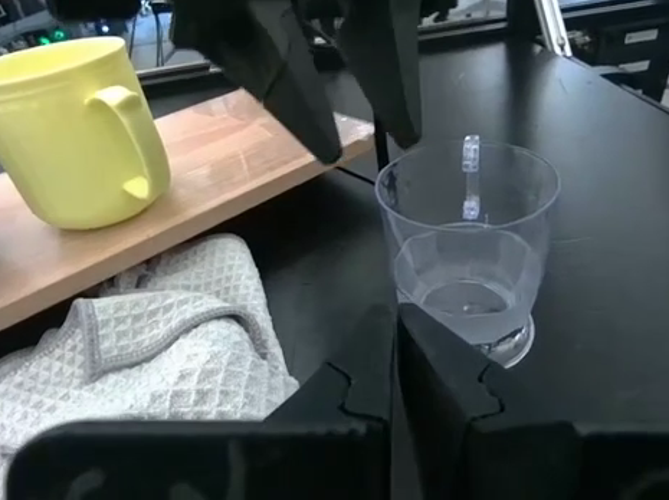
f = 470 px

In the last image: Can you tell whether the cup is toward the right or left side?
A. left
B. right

B. right

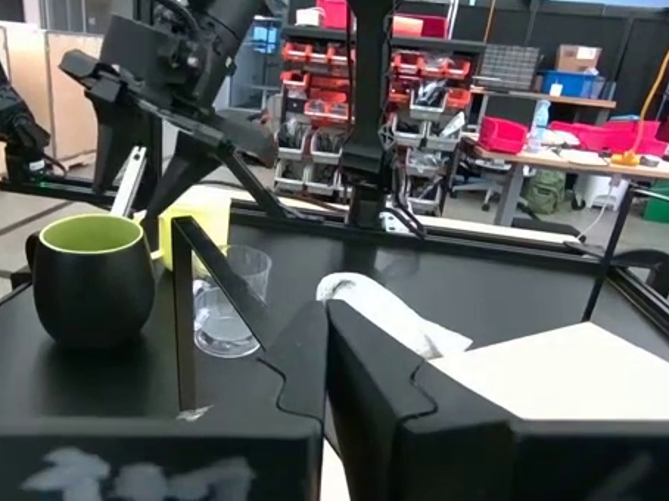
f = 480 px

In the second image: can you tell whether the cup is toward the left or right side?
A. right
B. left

B. left

